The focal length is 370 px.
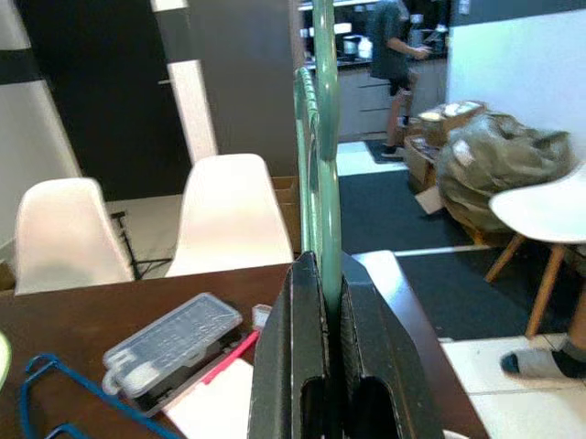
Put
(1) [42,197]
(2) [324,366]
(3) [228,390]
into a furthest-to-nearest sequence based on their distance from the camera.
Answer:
(1) [42,197], (3) [228,390], (2) [324,366]

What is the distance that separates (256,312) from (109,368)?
198mm

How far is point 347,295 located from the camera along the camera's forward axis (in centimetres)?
8.1

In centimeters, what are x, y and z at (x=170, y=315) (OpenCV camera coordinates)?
(-16.9, 14.0, 51.7)

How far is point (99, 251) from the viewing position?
1041mm

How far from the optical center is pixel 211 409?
16.88 inches

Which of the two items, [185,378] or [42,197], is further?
[42,197]

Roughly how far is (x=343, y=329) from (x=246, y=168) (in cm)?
113.3

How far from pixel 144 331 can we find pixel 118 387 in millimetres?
70

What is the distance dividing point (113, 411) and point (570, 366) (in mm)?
1351

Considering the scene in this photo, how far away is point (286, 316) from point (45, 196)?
121.0cm

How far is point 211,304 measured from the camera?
532 mm

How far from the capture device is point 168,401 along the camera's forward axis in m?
0.440

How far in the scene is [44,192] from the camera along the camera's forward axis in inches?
41.85

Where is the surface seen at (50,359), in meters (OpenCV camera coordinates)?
(-0.343, 0.206, 0.531)

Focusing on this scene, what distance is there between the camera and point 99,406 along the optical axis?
0.454 m

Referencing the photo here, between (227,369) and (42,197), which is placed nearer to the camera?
(227,369)

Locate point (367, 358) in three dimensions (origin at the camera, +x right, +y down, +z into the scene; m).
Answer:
(0.013, 0.026, 0.067)

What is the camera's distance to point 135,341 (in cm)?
48.2

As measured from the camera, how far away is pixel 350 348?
71mm

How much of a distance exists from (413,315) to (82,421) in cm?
44.0

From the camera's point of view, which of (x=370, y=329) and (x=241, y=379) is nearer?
(x=370, y=329)

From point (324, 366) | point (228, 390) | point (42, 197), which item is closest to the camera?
point (324, 366)
